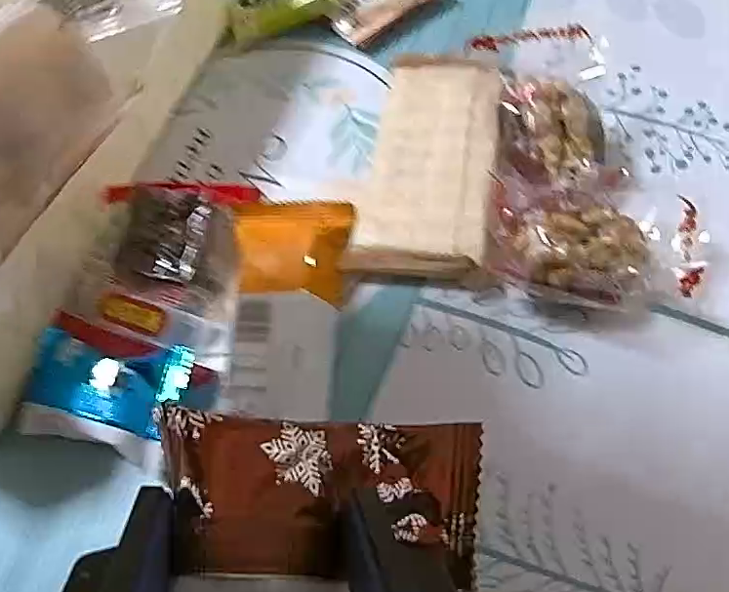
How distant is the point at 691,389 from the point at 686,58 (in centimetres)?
19.3

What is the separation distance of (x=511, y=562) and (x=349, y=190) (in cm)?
17.0

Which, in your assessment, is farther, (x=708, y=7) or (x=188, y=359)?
(x=708, y=7)

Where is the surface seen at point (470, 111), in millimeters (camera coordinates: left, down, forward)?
(-50, -83, 259)

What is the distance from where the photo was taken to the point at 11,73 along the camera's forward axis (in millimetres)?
105

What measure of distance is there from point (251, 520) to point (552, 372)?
0.469 ft

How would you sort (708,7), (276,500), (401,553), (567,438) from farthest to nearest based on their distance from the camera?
(708,7) > (567,438) > (276,500) > (401,553)

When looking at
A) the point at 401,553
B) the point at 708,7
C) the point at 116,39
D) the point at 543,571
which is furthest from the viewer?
the point at 708,7

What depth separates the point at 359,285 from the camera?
9.64 inches

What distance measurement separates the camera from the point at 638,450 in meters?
0.198

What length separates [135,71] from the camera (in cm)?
14.0

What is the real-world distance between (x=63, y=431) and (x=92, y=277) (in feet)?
0.234

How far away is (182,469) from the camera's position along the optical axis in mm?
113

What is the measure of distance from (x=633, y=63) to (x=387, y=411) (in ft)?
0.750

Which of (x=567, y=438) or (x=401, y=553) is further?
(x=567, y=438)

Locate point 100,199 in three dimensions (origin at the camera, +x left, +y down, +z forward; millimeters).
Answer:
(126, -49, 266)

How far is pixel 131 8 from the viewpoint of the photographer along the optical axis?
139 mm

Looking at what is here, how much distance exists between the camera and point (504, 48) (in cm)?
29.9

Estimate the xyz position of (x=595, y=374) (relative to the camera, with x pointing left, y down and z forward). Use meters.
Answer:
(-0.089, 0.028, 0.214)

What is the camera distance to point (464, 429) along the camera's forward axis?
0.435 feet

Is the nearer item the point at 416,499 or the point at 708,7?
the point at 416,499

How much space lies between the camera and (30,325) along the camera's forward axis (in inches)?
9.29

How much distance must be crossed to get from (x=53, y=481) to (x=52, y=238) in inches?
4.28
